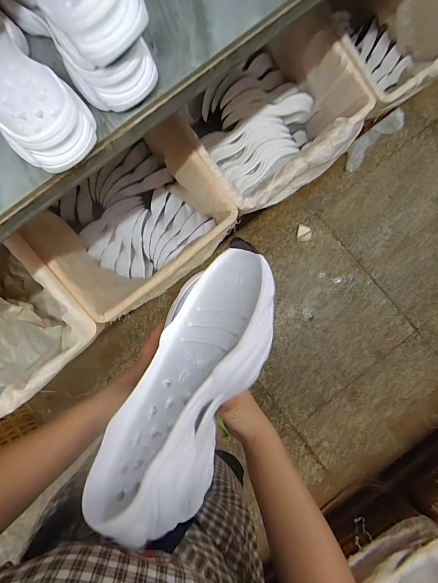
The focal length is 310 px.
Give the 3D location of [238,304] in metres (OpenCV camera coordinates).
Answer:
(0.018, 0.013, 0.291)

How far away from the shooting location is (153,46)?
0.384 metres

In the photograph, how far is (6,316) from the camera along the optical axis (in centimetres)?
102.1

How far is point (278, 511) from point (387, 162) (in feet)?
4.558

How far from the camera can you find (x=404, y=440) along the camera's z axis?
1180 mm

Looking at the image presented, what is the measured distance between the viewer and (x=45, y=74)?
34.1cm

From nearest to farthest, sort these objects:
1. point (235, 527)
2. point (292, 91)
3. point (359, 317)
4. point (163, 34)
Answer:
point (163, 34)
point (235, 527)
point (292, 91)
point (359, 317)

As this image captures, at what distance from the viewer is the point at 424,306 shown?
1.244 meters

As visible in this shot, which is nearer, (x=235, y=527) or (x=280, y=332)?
(x=235, y=527)

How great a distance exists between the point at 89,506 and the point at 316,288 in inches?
45.06

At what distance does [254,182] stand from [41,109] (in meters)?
0.715

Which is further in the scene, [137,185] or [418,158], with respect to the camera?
[418,158]

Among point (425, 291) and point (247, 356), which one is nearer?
point (247, 356)

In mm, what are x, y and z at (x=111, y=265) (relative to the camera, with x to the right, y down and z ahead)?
(-373, -90, 1086)

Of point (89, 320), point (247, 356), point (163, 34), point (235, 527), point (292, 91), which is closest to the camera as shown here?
point (247, 356)

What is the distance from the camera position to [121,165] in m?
1.074

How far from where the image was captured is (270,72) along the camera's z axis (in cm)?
100.9

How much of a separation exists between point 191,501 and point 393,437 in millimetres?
1178

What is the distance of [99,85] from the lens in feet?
1.113

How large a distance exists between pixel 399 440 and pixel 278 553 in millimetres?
1069

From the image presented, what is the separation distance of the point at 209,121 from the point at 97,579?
1.059 m

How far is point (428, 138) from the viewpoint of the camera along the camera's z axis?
1314mm

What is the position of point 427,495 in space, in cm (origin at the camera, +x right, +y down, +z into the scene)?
(61.4, 60.3, 92.3)
